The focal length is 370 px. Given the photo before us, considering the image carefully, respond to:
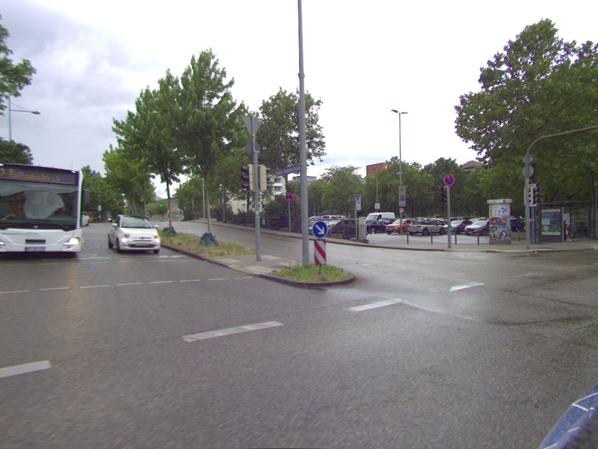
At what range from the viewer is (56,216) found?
1151 cm

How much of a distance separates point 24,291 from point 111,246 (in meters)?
9.64

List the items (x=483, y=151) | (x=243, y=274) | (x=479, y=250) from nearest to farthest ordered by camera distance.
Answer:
(x=243, y=274) → (x=479, y=250) → (x=483, y=151)

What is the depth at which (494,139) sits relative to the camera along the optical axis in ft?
81.2

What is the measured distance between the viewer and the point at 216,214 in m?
45.3

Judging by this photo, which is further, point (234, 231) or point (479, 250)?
point (234, 231)

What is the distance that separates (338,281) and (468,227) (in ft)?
108

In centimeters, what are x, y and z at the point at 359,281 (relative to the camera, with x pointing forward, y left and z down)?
(887, -142, 131)

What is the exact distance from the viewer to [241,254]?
14.2 metres

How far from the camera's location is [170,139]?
52.5 ft

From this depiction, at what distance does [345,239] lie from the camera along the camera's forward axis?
74.9ft

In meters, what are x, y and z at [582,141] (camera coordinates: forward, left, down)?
(21.13, -15.68, -4.41)

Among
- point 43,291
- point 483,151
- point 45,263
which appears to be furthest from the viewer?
point 483,151

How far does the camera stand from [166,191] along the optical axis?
71.7 feet

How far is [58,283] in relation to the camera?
7916 millimetres

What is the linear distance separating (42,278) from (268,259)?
652cm

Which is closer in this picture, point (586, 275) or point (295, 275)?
point (295, 275)

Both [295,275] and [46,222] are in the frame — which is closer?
[295,275]

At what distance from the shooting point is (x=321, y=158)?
33.3 m

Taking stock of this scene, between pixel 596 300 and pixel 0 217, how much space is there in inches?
651

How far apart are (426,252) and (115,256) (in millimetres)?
13004

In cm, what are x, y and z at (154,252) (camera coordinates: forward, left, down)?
(1466, 579, 108)

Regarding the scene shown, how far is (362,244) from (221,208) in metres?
27.5
